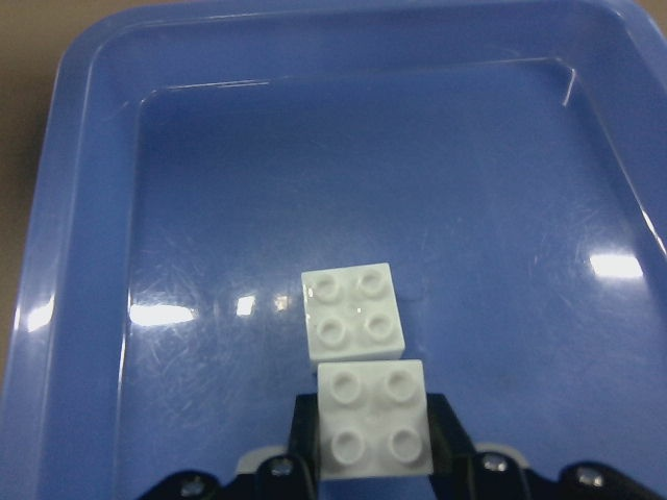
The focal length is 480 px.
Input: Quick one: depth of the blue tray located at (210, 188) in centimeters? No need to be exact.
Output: 21 centimetres
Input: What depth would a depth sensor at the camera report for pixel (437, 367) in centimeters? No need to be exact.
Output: 18 centimetres
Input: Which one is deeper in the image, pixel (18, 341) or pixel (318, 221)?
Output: pixel (318, 221)
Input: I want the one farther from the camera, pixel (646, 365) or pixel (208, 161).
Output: pixel (208, 161)
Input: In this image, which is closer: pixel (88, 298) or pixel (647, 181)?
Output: pixel (88, 298)
